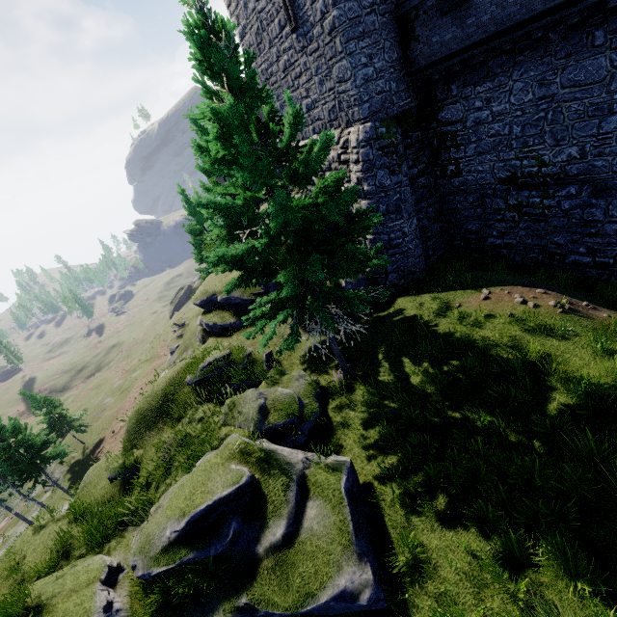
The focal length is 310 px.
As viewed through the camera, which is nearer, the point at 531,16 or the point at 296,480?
the point at 296,480

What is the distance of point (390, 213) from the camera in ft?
49.1

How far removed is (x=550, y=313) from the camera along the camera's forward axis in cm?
1059

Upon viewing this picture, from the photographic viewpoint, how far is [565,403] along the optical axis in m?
8.04

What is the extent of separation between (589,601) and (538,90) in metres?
15.4

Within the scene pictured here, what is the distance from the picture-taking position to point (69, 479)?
3559 centimetres

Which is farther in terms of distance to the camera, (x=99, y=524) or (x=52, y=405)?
(x=52, y=405)

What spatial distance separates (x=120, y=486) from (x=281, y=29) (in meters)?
23.6

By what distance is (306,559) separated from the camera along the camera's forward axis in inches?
276

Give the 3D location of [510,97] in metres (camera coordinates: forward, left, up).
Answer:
(12.59, -8.24, 8.59)

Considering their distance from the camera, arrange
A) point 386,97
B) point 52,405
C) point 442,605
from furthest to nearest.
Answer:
point 52,405 > point 386,97 > point 442,605

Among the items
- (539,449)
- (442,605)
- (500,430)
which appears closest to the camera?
(442,605)

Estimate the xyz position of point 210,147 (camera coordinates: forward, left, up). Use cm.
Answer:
(785, 249, 409)

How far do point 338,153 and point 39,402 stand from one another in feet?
144

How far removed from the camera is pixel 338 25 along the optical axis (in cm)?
1289

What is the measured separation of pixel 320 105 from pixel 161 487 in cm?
1909

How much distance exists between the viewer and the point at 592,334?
941cm

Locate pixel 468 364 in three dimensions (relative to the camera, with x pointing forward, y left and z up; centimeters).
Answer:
(1002, -518, -183)

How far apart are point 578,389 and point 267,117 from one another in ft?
37.6

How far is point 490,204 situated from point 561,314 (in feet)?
23.9

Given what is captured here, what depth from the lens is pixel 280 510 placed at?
7.75m

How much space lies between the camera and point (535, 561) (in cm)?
606

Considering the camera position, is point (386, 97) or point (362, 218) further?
point (386, 97)
